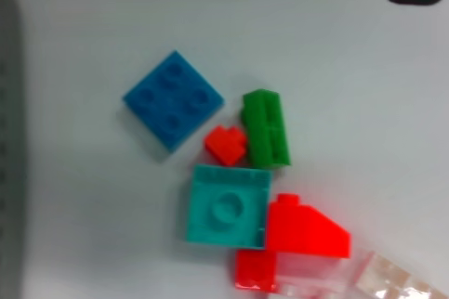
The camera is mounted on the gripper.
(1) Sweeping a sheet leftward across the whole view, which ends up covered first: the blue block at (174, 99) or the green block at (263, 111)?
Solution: The green block
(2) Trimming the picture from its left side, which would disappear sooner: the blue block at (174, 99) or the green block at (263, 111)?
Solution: The blue block
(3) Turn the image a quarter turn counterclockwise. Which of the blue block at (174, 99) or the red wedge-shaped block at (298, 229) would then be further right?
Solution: The red wedge-shaped block
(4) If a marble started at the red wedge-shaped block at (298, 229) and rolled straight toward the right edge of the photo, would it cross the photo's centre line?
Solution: No
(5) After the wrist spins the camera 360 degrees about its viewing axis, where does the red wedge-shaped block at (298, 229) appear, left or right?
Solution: Right
